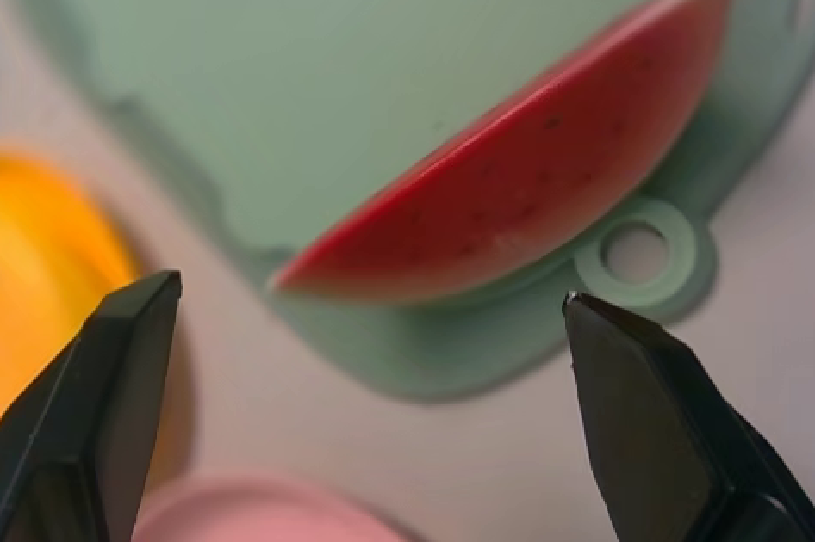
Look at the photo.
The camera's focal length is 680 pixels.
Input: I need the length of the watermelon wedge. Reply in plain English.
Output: About 111 mm, I think.
